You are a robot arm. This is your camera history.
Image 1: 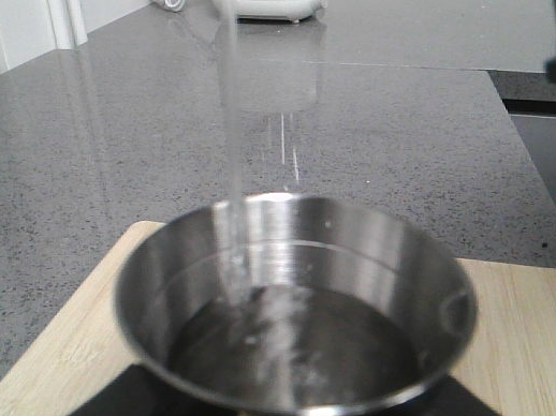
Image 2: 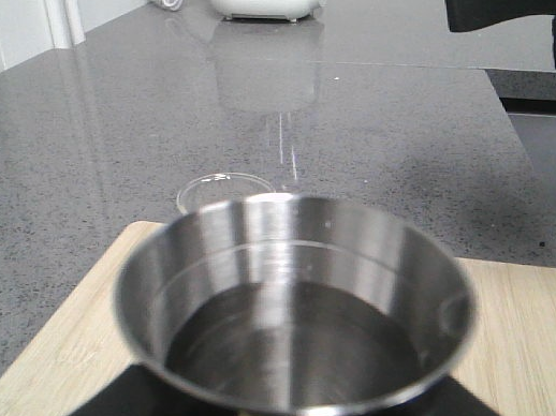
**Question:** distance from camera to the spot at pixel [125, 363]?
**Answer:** 255 millimetres

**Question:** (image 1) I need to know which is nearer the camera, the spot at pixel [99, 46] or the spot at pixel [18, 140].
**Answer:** The spot at pixel [18, 140]

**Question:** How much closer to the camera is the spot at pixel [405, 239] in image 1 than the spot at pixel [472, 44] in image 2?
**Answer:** 698 millimetres

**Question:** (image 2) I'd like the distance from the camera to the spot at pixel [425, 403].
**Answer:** 73 millimetres

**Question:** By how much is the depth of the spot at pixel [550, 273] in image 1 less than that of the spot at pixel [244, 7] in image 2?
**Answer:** 617 millimetres

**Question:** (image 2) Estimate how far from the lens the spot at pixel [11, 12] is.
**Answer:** 700 millimetres

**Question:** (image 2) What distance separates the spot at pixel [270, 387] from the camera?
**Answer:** 123 millimetres

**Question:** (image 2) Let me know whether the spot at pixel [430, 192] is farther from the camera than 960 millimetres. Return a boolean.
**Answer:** False

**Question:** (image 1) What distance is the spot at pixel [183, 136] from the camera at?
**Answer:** 525 millimetres

